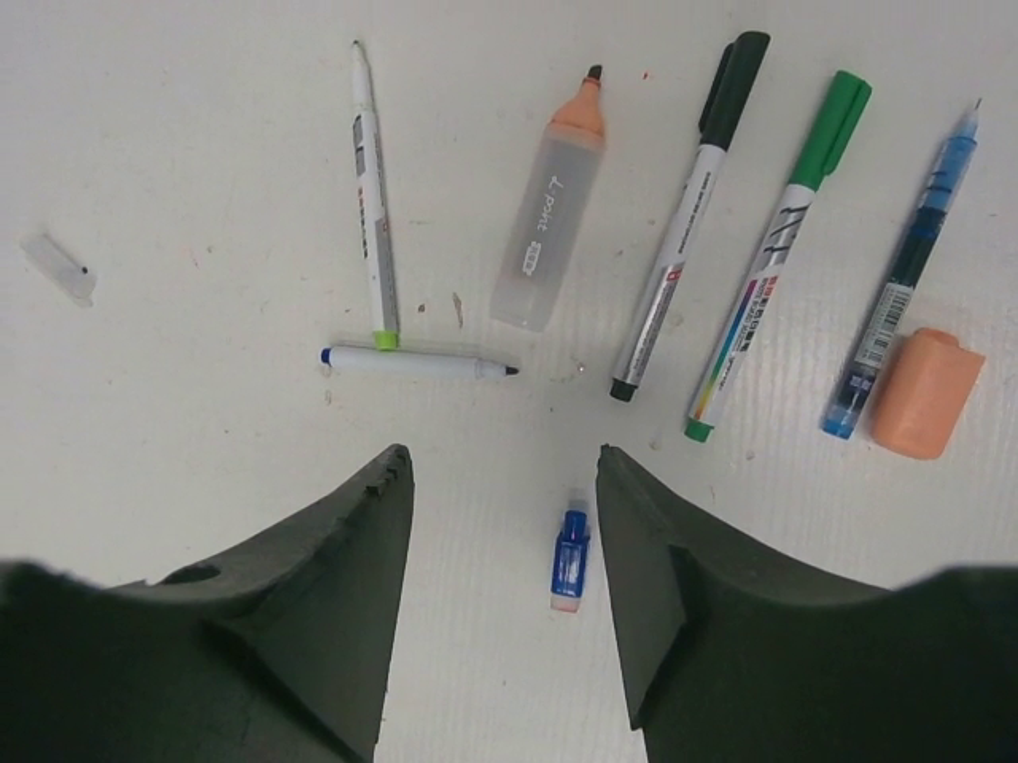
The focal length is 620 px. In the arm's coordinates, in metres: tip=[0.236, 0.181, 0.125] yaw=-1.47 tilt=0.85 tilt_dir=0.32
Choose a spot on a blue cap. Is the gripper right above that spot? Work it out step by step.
Blue cap: at (570, 547)
Spot straight below the gripper: (572, 414)
Error right in the image: about 0.002 m
Error up in the image: about -0.052 m
Image right, in the arm's axes = (cos(yaw), sin(yaw)) = (cos(-1.47), sin(-1.47)) = (0.101, -0.995)
Image up, in the arm's axes = (-sin(yaw), cos(yaw)) = (0.995, 0.101)
Move = error right * image right + error up * image up = 0.002 * (0.101, -0.995) + (-0.052) * (0.995, 0.101) = (-0.052, -0.007) m
Target = tip + move = (0.236, 0.181) + (-0.052, -0.007) = (0.184, 0.174) m
Distance to move = sqrt((-0.052)^2 + (-0.007)^2) = 0.052 m
Lined up (within 0.02 m)? 0.052 >= 0.02, so no
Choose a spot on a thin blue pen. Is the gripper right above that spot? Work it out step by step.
Thin blue pen: at (861, 374)
Spot straight below the gripper: (572, 414)
Error right in the image: about 0.105 m
Error up in the image: about 0.018 m
Image right, in the arm's axes = (cos(yaw), sin(yaw)) = (cos(-1.47), sin(-1.47)) = (0.101, -0.995)
Image up, in the arm's axes = (-sin(yaw), cos(yaw)) = (0.995, 0.101)
Move = error right * image right + error up * image up = 0.105 * (0.101, -0.995) + 0.018 * (0.995, 0.101) = (0.029, -0.103) m
Target = tip + move = (0.236, 0.181) + (0.029, -0.103) = (0.265, 0.078) m
Distance to move = sqrt(0.029^2 + (-0.103)^2) = 0.107 m
Lined up (within 0.02 m)? 0.107 >= 0.02, so no
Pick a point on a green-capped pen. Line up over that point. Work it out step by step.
Green-capped pen: at (847, 99)
Spot straight below the gripper: (572, 414)
Error right in the image: about 0.098 m
Error up in the image: about 0.114 m
Image right, in the arm's axes = (cos(yaw), sin(yaw)) = (cos(-1.47), sin(-1.47)) = (0.101, -0.995)
Image up, in the arm's axes = (-sin(yaw), cos(yaw)) = (0.995, 0.101)
Move = error right * image right + error up * image up = 0.098 * (0.101, -0.995) + 0.114 * (0.995, 0.101) = (0.123, -0.086) m
Target = tip + move = (0.236, 0.181) + (0.123, -0.086) = (0.359, 0.095) m
Distance to move = sqrt(0.123^2 + (-0.086)^2) = 0.150 m
Already lined up (within 0.02 m)? 0.150 >= 0.02, so no
